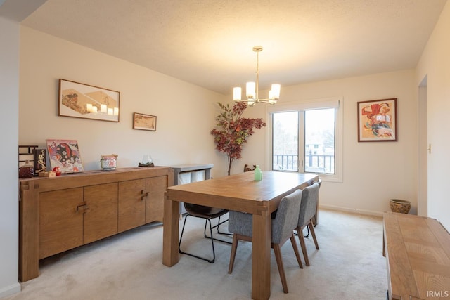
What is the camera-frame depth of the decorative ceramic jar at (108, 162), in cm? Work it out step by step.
Edge pixels: (100, 162), (117, 162)
Real size parallel to the image plane ≈ 21.7 cm
Size in pixels = 117 - 100 = 17 px
Focal length ≈ 230 px
Distance from the camera = focal length · real size / size in pixels = 230 · 21.7 / 17 = 293.6 cm
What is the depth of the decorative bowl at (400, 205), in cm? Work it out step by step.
Edge pixels: (389, 204), (410, 207)
Real size parallel to the image plane ≈ 33.7 cm
Size in pixels = √((410 - 389)² + (207 - 204)²) = 21 px
Distance from the camera = focal length · real size / size in pixels = 230 · 33.7 / 21 = 369.1 cm
